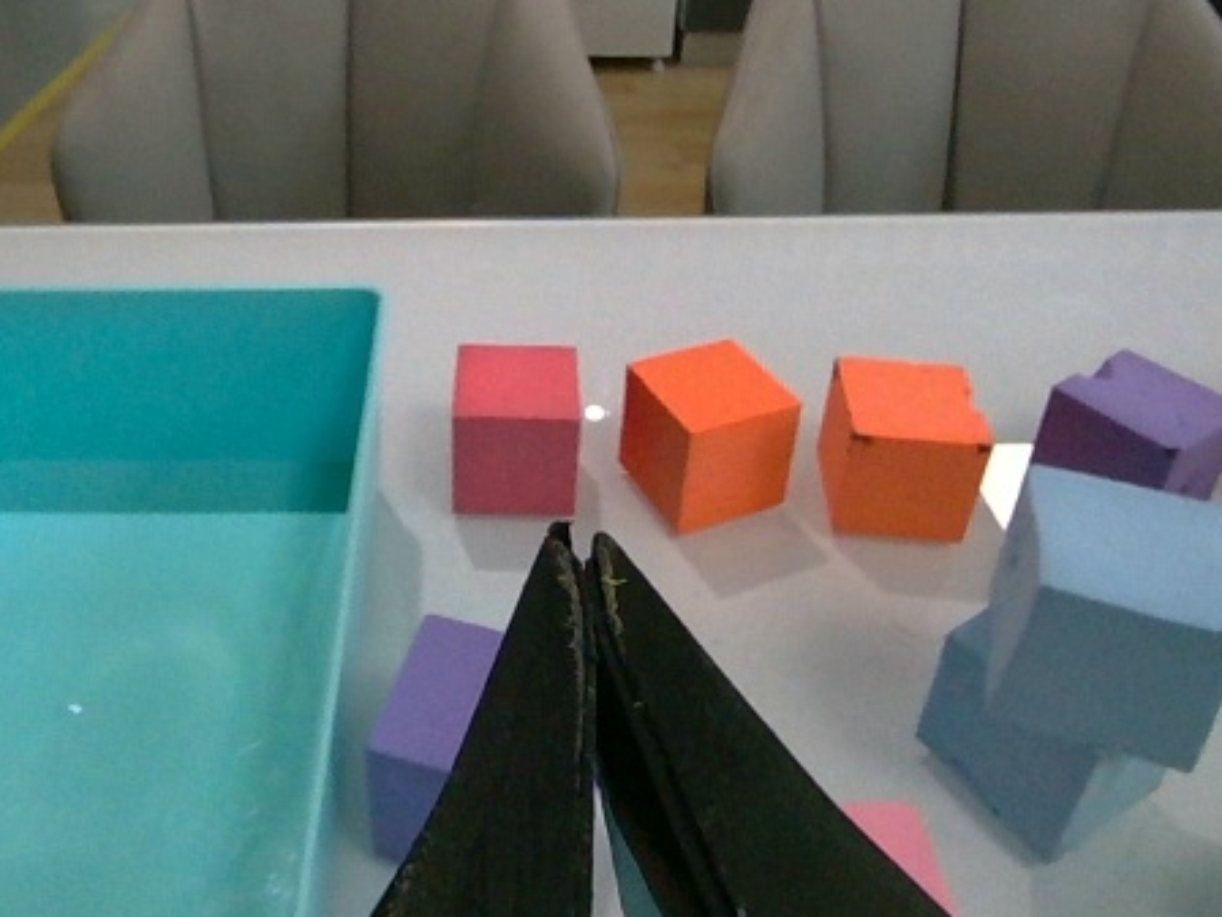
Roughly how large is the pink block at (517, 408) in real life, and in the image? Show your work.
Physical size ≈ 7.8 cm
Edges: (517, 346), (517, 512)
Size in the image = 512 − 346 = 166 px
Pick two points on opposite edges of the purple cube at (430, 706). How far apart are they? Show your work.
Physical size ≈ 7.4 cm
Edges: (373, 834), (468, 623)
Size in the image = √((468 − 373)² + (834 − 623)²) = 231 px
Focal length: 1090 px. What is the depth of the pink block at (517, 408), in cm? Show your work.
Distance from the camera = focal length × physical size ÷ size in the image = 1090 × 7.8 ÷ 166 = 51.2 cm
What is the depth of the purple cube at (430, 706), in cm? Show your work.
Distance from the camera = focal length × physical size ÷ size in the image = 1090 × 7.4 ÷ 231 = 34.9 cm
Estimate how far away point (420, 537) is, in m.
0.506
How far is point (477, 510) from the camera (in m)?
0.516
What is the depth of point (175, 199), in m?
0.944
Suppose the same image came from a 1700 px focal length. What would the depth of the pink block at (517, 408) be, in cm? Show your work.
Distance from the camera = focal length × physical size ÷ size in the image = 1700 × 7.8 ÷ 166 = 79.9 cm
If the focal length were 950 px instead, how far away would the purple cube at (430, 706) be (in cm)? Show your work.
Distance from the camera = focal length × physical size ÷ size in the image = 950 × 7.4 ÷ 231 = 30.4 cm
